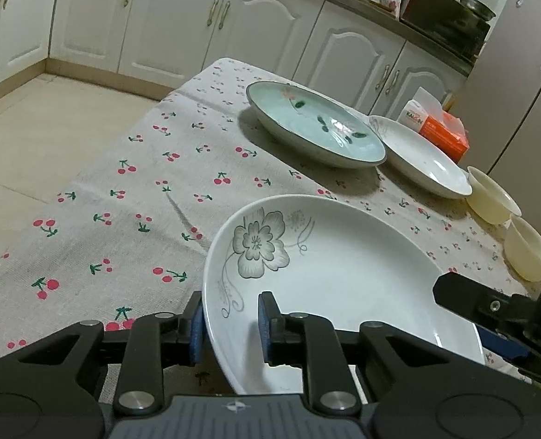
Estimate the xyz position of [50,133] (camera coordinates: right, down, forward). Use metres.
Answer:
(-0.753, -0.301, 1.002)

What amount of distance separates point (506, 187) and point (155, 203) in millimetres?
863

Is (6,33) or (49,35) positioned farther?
(49,35)

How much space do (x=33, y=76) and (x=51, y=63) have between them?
0.470ft

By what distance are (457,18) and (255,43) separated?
1004mm

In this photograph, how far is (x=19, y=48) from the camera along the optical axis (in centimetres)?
97.9

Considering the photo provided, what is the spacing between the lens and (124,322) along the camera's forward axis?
0.134 meters

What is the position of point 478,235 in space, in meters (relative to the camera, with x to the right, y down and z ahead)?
(0.236, 0.018, 0.345)

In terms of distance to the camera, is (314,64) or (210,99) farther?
(314,64)

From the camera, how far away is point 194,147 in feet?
0.820

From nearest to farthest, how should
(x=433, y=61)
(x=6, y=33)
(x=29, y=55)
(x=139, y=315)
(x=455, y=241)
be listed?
(x=139, y=315) → (x=455, y=241) → (x=6, y=33) → (x=29, y=55) → (x=433, y=61)

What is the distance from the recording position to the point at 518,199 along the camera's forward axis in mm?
682

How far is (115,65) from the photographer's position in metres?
1.366

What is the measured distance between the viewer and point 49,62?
4.172 ft

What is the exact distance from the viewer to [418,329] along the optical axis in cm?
19.0

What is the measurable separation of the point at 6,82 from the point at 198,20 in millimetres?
840

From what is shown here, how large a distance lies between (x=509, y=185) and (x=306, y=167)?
2.371 feet

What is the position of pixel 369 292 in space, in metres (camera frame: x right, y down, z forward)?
(0.059, 0.044, 0.200)

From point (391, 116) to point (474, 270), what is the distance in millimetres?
1374

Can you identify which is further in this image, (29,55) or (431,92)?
(431,92)

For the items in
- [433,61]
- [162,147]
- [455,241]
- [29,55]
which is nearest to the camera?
[162,147]

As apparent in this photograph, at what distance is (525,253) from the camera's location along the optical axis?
1.020 ft

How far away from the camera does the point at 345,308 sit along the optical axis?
0.187 meters
